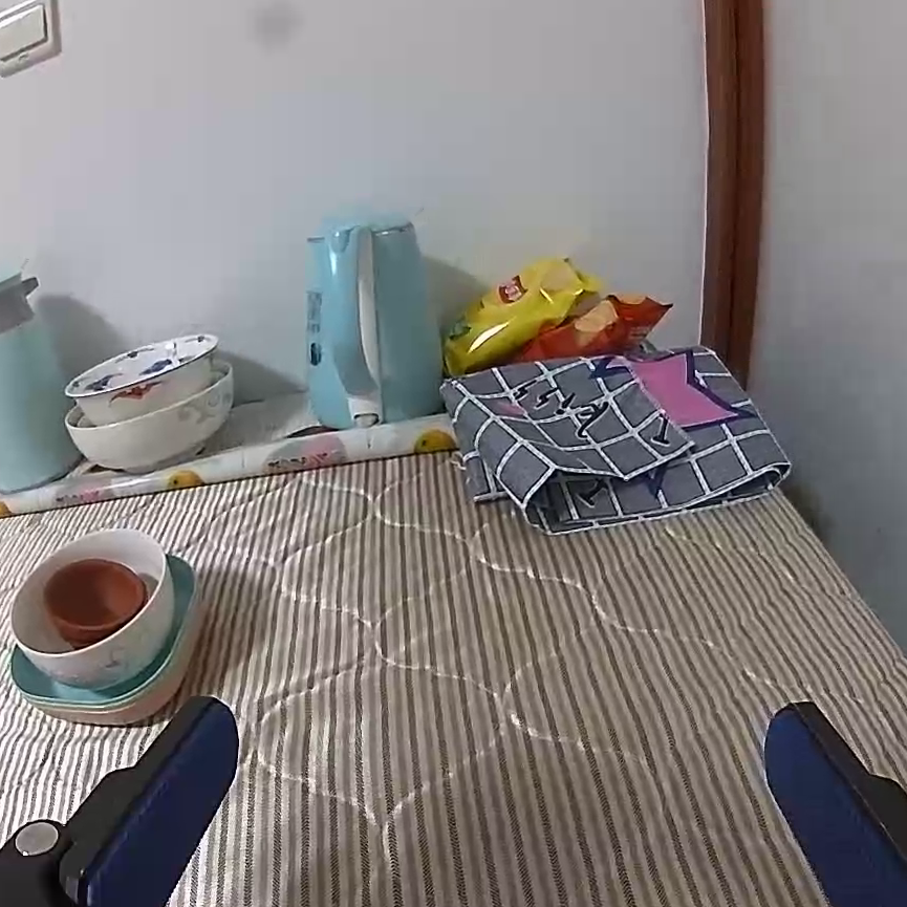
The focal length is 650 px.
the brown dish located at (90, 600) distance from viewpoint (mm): 377
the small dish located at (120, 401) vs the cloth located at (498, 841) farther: small dish
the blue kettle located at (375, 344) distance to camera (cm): 58.2
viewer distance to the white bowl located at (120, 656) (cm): 33.2
